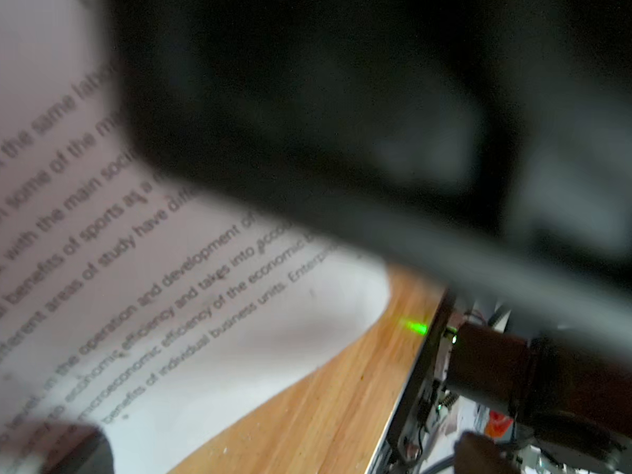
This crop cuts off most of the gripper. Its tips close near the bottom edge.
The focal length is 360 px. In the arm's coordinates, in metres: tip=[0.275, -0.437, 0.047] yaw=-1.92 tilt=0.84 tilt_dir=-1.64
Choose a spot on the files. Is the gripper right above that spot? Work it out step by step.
Files: at (148, 326)
Going straight down, the gripper lands at: (195, 390)
Gap right in the image ≈ -0.014 m
Gap up in the image ≈ 0.027 m
Image right, in the arm's axes = (cos(yaw), sin(yaw)) = (cos(-1.92), sin(-1.92)) = (-0.342, -0.940)
Image up, in the arm's axes = (-sin(yaw), cos(yaw)) = (0.940, -0.342)
Move = gap right × image right + gap up × image up = -0.014 × (-0.342, -0.940) + 0.027 × (0.940, -0.342) = (0.030, 0.004) m
New position = tip + move = (0.275, -0.437) + (0.030, 0.004) = (0.305, -0.433) m
Distance to move = √(0.030² + 0.004²) = 0.030 m
Lined up (within 0.02 m)? 0.030 ≥ 0.02, so no
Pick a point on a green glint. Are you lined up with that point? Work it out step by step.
Green glint: at (414, 327)
Going straight down, the gripper lands at: (195, 390)
Gap right in the image ≈ 0.196 m
Gap up in the image ≈ -0.052 m (measured parallel to the ground, though from here the point appears above the landing spot)
Image right, in the arm's axes = (cos(yaw), sin(yaw)) = (cos(-1.92), sin(-1.92)) = (-0.342, -0.940)
Image up, in the arm's axes = (-sin(yaw), cos(yaw)) = (0.940, -0.342)
Move = gap right × image right + gap up × image up = 0.196 × (-0.342, -0.940) + (-0.052) × (0.940, -0.342) = (-0.116, -0.166) m
New position = tip + move = (0.275, -0.437) + (-0.116, -0.166) = (0.159, -0.603) m
Distance to move = √((-0.116)² + (-0.166)²) = 0.203 m
Lined up (within 0.02 m)? 0.203 ≥ 0.02, so no
